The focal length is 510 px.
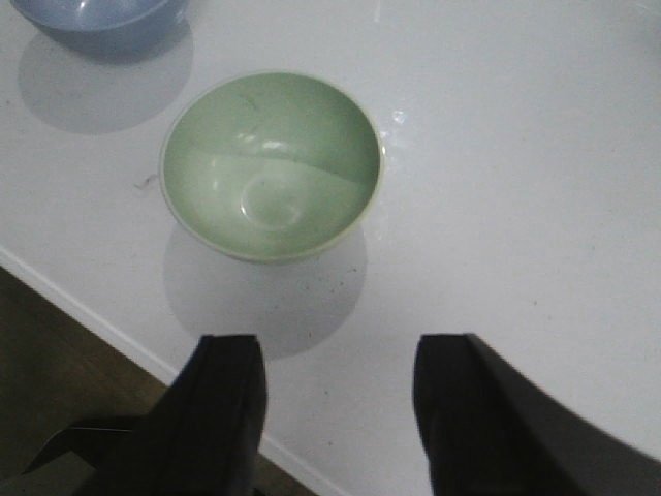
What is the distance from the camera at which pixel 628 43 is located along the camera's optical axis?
42.8 centimetres

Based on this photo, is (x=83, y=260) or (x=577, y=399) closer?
(x=577, y=399)

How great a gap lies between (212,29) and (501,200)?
272 millimetres

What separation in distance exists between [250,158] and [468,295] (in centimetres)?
17.6

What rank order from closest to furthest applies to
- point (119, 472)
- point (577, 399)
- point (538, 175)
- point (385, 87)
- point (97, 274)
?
point (119, 472) < point (577, 399) < point (97, 274) < point (538, 175) < point (385, 87)

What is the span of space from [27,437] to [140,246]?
2.841 feet

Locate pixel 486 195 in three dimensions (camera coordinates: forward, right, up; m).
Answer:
(0.369, 0.116, 0.029)

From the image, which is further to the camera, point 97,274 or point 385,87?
point 385,87

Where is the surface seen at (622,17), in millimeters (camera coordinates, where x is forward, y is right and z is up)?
(440, 253, 188)

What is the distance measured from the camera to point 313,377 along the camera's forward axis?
1.042 feet

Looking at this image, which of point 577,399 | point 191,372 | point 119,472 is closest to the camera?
point 119,472

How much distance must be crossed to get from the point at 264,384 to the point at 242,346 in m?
0.013

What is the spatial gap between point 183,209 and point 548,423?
0.838 feet

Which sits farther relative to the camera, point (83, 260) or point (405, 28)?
point (405, 28)

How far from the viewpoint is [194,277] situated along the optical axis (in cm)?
34.1

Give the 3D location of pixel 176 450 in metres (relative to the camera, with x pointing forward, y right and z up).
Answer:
(0.080, -0.024, -0.033)

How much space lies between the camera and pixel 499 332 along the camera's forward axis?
0.331 m

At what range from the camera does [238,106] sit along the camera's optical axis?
13.30 inches

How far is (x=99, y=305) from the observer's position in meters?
0.333

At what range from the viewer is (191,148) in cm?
32.4

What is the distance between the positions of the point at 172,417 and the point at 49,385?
1.108 metres

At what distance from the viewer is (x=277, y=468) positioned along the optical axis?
1.010 feet

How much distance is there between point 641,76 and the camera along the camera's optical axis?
41.4cm
